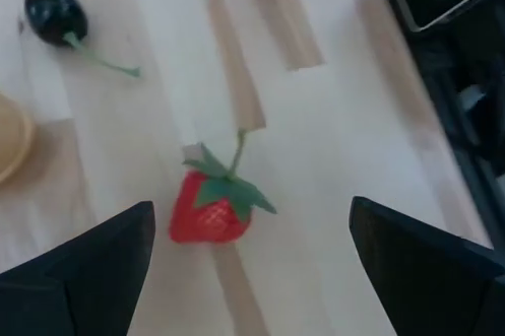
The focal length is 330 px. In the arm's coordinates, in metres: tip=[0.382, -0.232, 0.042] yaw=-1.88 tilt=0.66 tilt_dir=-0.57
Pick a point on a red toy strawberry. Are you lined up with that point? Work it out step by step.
Red toy strawberry: pixel (218, 198)
Spot straight below the gripper: (240, 218)
Error right in the image ≈ -0.008 m
Error up in the image ≈ 0.007 m
Image right, in the arm's axes = (cos(yaw), sin(yaw)) = (cos(-1.88), sin(-1.88)) = (-0.304, -0.953)
Image up, in the arm's axes = (-sin(yaw), cos(yaw)) = (0.953, -0.304)
Move = error right × image right + error up × image up = -0.008 × (-0.304, -0.953) + 0.007 × (0.953, -0.304) = (0.009, 0.005) m
Target = tip + move = (0.382, -0.232) + (0.009, 0.005) = (0.391, -0.227) m
Distance to move = √(0.009² + 0.005²) = 0.010 m
Lined up (within 0.02 m)? 0.010 < 0.02, so yes
